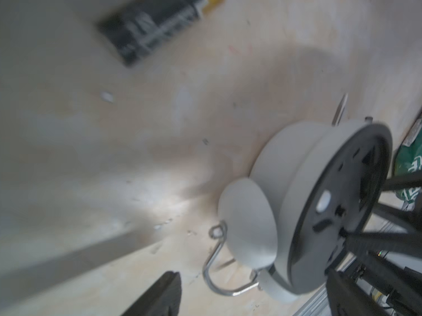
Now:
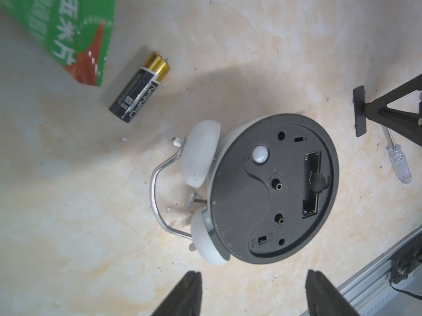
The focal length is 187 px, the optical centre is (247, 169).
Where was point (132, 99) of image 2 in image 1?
[153, 23]
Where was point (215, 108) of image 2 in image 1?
[255, 90]
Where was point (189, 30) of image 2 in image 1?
out of view
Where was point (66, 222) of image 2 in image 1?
out of view
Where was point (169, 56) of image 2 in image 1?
out of view
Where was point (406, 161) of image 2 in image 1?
hidden
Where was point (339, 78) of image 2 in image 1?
[360, 99]
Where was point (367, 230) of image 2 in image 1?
hidden
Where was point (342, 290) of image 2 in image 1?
[305, 309]
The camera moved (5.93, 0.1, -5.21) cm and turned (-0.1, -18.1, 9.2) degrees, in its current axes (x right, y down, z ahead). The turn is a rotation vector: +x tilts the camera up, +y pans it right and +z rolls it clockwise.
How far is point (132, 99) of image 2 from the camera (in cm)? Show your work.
In image 1: (153, 23)
Lens distortion: small, but non-square pixels can throw off triangulation
Depth: about 12.5 cm
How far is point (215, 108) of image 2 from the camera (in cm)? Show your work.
In image 1: (255, 90)
Lens distortion: small, but non-square pixels can throw off triangulation
Depth: about 15.9 cm
